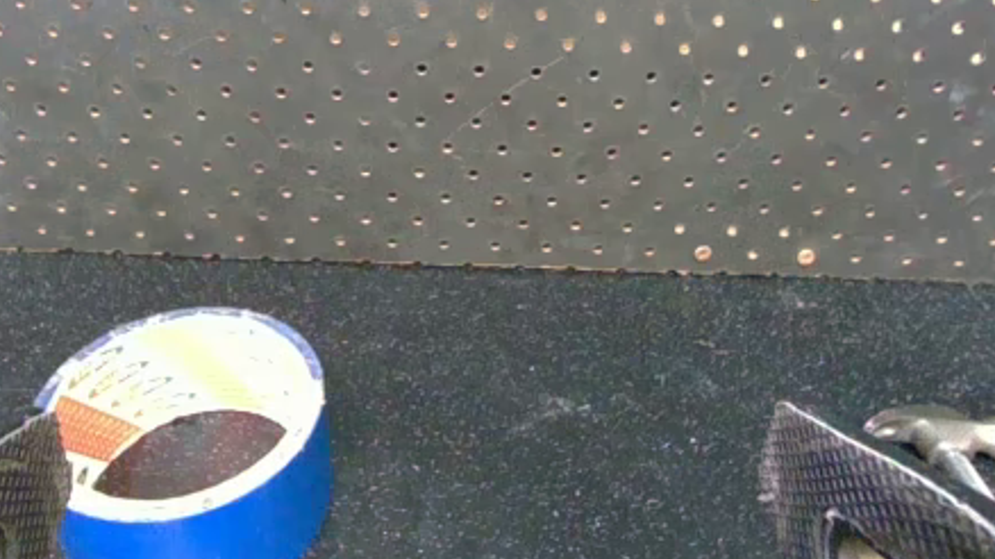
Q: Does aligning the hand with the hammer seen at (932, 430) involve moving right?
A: Yes.
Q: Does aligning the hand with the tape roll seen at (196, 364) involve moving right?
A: No.
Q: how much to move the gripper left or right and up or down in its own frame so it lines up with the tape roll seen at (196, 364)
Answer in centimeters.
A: Left: 8.6 centimeters / down: 11.8 centimeters.
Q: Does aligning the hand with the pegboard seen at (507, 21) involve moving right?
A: Yes.
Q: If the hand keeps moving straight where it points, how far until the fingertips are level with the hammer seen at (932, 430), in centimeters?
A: 13.5 centimeters.
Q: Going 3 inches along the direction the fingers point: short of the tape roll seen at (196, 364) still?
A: Yes.
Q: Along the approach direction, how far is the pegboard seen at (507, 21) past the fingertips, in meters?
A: 0.250 meters.
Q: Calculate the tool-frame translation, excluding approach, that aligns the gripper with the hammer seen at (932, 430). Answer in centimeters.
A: Right: 19.4 centimeters / down: 14.0 centimeters.
